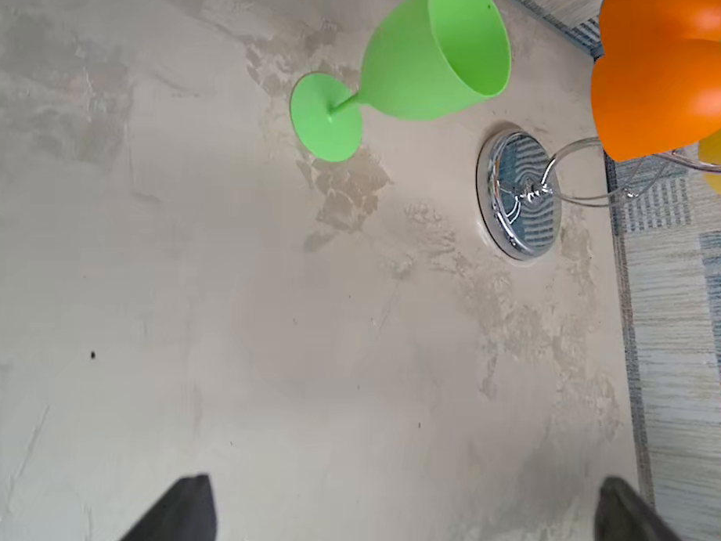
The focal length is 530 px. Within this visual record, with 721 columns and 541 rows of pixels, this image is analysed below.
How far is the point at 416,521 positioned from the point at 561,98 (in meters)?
0.555

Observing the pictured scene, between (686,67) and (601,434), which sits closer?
(686,67)

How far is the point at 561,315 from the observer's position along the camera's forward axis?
65.5 centimetres

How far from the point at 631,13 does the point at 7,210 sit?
1.595 feet

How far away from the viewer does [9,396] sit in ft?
1.025

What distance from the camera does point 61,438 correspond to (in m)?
0.325

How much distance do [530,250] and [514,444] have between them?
0.651ft

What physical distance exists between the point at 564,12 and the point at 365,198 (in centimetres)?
49.8

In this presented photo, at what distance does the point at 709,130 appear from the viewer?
361 millimetres

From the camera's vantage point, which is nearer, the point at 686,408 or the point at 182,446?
the point at 182,446

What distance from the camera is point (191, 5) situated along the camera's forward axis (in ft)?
1.280

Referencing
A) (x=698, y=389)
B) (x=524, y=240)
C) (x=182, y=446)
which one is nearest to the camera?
(x=182, y=446)

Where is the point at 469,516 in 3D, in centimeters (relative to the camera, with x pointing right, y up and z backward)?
(10.6, -21.5, -52.0)

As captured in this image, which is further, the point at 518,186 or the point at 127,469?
the point at 518,186

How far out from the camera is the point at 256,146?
414mm

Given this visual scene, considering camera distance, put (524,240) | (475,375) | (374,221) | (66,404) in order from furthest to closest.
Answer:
(524,240) > (475,375) > (374,221) > (66,404)

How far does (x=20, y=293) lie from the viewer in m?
0.318

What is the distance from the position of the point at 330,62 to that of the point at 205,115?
135mm

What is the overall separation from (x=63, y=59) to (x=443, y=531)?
46.1cm

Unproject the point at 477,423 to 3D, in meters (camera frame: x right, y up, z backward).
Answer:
(0.119, -0.141, -0.538)

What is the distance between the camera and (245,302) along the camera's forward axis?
0.398 metres

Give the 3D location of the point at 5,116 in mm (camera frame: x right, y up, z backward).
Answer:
(-204, 86, -317)

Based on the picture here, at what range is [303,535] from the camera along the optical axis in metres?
0.412
